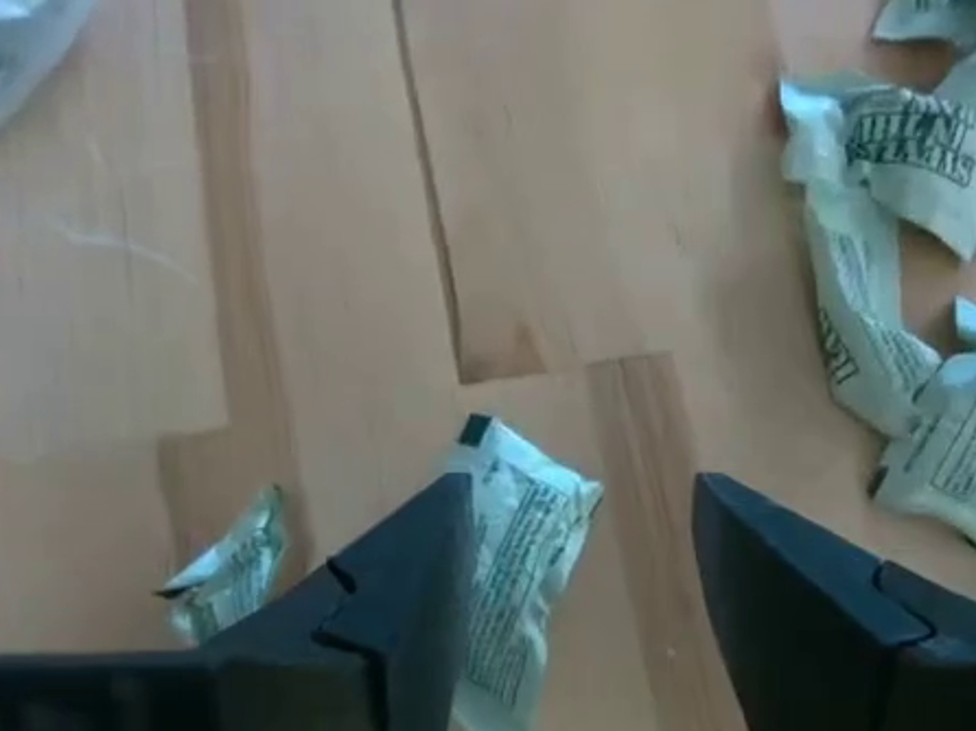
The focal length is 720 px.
The remaining forward travel before the fingers are even with the wrapper at [508, 581] is 0.7 cm.
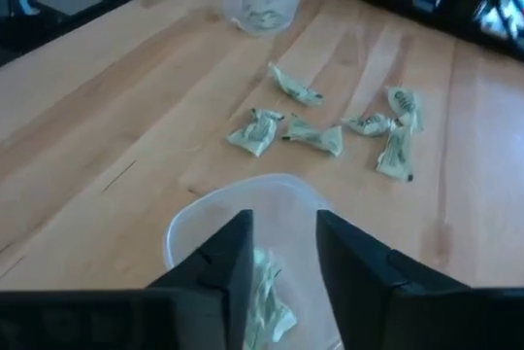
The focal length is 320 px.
The remaining forward travel before the fingers are even with the wrapper at [266, 296] is 3.8 cm.
